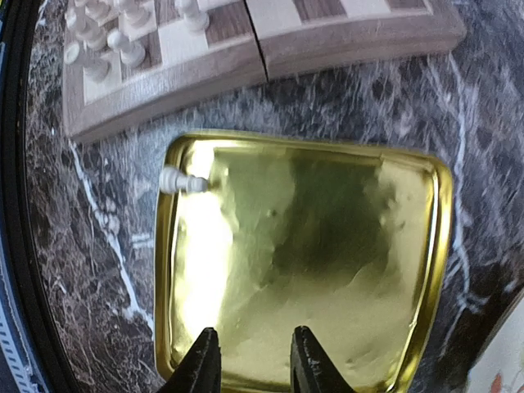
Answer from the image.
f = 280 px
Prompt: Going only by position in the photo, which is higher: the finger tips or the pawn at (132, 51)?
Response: The pawn at (132, 51)

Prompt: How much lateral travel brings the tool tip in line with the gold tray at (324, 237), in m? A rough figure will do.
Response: Right: 0.04 m

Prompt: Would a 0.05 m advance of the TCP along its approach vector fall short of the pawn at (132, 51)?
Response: Yes

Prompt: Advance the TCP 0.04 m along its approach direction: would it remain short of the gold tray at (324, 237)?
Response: Yes

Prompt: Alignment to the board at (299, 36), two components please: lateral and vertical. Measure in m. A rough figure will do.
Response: Right: 0.02 m / up: 0.11 m

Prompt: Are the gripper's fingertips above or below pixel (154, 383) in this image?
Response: Above

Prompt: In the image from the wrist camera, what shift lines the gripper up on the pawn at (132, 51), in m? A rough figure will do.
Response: Left: 0.08 m / up: 0.11 m

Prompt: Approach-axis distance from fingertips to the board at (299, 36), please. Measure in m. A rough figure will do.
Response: 0.10 m

